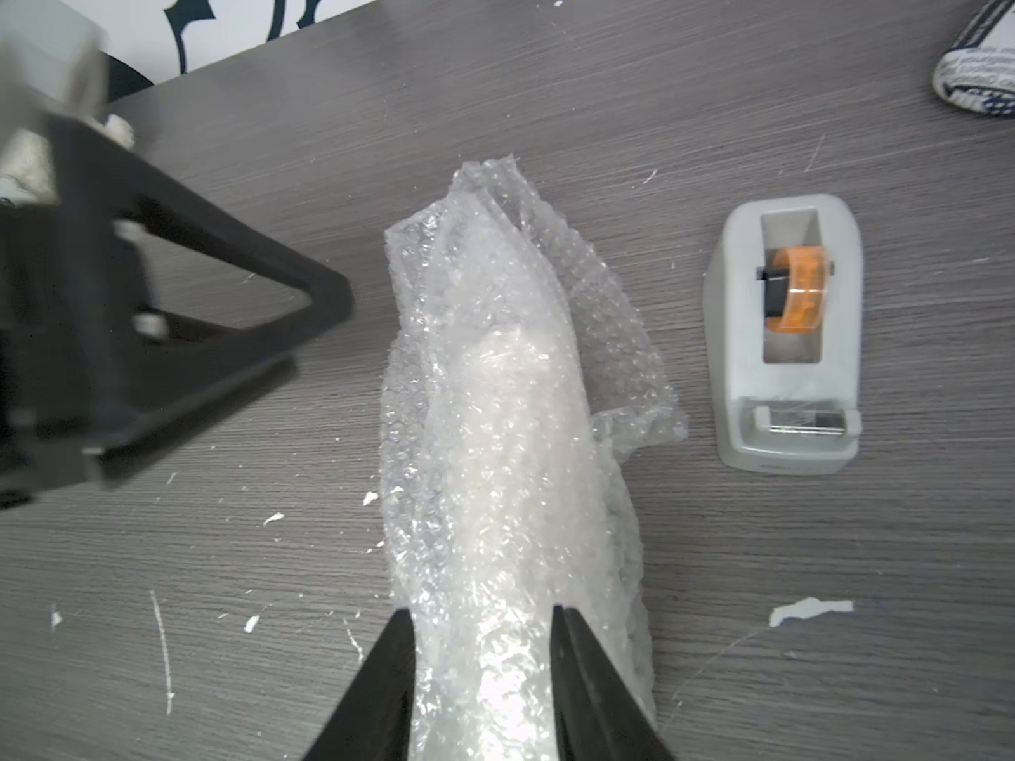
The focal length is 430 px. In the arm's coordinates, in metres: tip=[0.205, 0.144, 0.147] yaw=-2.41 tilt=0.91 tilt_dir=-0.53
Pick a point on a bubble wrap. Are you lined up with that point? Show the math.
Bubble wrap: pixel (524, 347)
Going straight down, the gripper lands at: (555, 609)
Offset right in the image ≈ -0.009 m
Offset up in the image ≈ 0.092 m
Image right, in the arm's axes = (cos(yaw), sin(yaw)) = (cos(-2.41), sin(-2.41)) = (-0.744, -0.668)
Image up, in the arm's axes = (-sin(yaw), cos(yaw)) = (0.668, -0.744)
Move = offset right · image right + offset up · image up = -0.009 · (-0.744, -0.668) + 0.092 · (0.668, -0.744) = (0.068, -0.062) m
Target = tip + move = (0.205, 0.144) + (0.068, -0.062) = (0.273, 0.082) m
Length of the move = √(0.068² + (-0.062)²) = 0.092 m
Lined up (within 0.02 m)? 0.092 ≥ 0.02, so no
